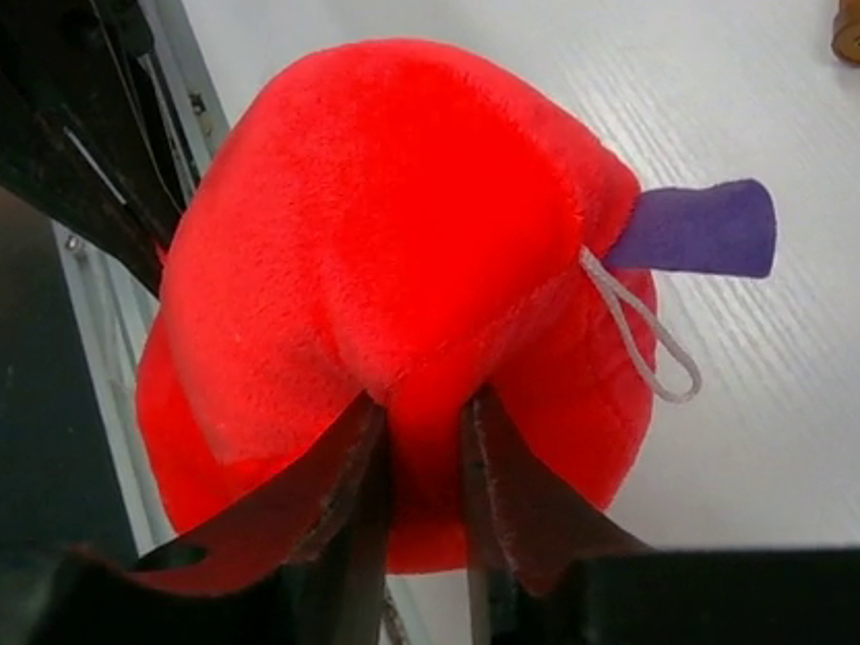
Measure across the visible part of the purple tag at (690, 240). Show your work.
Physical span ≈ 1.7 cm
Edge pixels: (689, 272), (694, 189)
Apparent span = √((694 − 689)² + (272 − 189)²) = 83 px
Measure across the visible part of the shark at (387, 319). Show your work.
Physical span ≈ 10.3 cm
Edge pixels: (181, 225), (643, 437)
Apparent span = √((643 − 181)² + (437 − 225)²) = 508 px
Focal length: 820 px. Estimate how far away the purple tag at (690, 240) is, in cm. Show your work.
Depth = focal length × physical span / apparent span = 820 × 1.7 / 83 = 16.8 cm
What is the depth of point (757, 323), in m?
0.343
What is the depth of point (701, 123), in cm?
37.5
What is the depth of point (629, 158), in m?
0.383
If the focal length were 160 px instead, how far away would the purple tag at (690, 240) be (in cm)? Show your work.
Depth = focal length × physical span / apparent span = 160 × 1.7 / 83 = 3.3 cm
